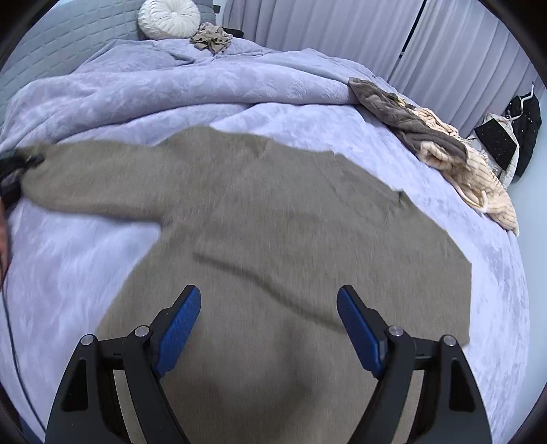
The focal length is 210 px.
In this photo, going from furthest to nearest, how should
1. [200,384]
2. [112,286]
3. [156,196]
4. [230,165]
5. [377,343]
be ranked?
[230,165]
[156,196]
[112,286]
[200,384]
[377,343]

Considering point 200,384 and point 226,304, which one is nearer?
point 200,384

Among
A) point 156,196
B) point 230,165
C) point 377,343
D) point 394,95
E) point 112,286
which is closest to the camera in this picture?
point 377,343

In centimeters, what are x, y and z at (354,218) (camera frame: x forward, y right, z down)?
(24.4, 10.7, -1.8)

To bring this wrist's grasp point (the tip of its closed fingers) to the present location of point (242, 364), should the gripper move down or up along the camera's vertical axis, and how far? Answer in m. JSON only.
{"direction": "down", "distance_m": 0.067}

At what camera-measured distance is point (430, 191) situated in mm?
314

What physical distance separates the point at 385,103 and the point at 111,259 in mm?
636

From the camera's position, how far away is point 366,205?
25.9cm

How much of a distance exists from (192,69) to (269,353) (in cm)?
45.9

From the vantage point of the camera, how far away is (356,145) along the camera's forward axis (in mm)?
337

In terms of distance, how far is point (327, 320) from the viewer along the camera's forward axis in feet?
0.573

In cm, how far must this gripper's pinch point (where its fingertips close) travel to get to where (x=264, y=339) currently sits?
5.7

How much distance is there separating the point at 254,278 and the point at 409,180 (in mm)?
341

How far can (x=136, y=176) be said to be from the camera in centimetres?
20.7

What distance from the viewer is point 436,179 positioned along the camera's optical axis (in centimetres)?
34.5

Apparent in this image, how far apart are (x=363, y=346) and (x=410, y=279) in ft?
0.640

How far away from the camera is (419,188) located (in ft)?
1.035

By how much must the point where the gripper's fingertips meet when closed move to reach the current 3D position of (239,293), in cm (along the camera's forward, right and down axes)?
(4.5, -2.5, 1.5)

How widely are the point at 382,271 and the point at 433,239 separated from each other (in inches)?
5.23

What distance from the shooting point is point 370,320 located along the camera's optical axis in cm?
7.8

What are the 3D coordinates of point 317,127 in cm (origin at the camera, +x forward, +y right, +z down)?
(34.5, 9.1, -19.4)

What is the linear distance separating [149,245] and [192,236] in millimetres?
45

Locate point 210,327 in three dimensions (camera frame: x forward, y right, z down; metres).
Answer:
(0.153, -0.046, 0.076)

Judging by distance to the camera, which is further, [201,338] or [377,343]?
[201,338]

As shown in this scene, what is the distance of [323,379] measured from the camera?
0.470ft

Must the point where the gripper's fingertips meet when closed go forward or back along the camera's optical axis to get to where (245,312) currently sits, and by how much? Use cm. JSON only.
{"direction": "forward", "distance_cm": 3.7}
